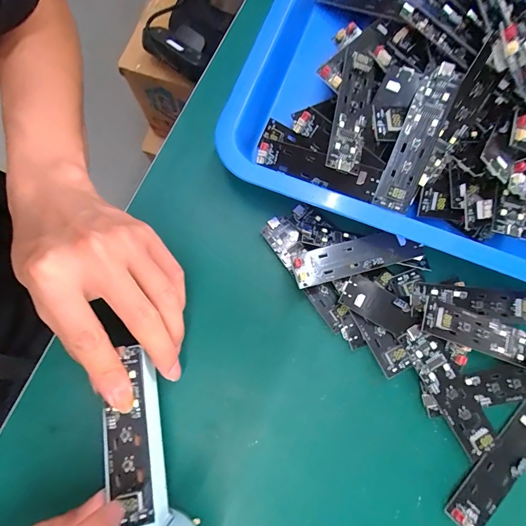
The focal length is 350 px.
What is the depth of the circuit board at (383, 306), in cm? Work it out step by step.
Edge pixels: (347, 280), (417, 324)
Real size: about 5.5 cm
Apparent size = sqrt((417 - 347)^2 + (324 - 280)^2) = 83 px
Distance from the camera = focal length * real size / apparent size = 350 * 5.5 / 83 = 23.2 cm
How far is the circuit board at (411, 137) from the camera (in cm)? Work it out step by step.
Edge pixels: (448, 62), (389, 209)
Real size: about 10.2 cm
Apparent size = sqrt((448 - 389)^2 + (209 - 62)^2) = 158 px
Distance from the camera = focal length * real size / apparent size = 350 * 10.2 / 158 = 22.6 cm
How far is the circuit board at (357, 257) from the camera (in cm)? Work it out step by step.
Edge pixels: (295, 279), (420, 245)
Real size: about 8.7 cm
Apparent size = sqrt((420 - 295)^2 + (279 - 245)^2) = 130 px
Distance from the camera = focal length * real size / apparent size = 350 * 8.7 / 130 = 23.4 cm
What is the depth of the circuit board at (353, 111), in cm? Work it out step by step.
Edge pixels: (362, 52), (341, 172)
Real size: about 8.2 cm
Apparent size = sqrt((362 - 341)^2 + (172 - 52)^2) = 122 px
Distance from the camera = focal length * real size / apparent size = 350 * 8.2 / 122 = 23.5 cm
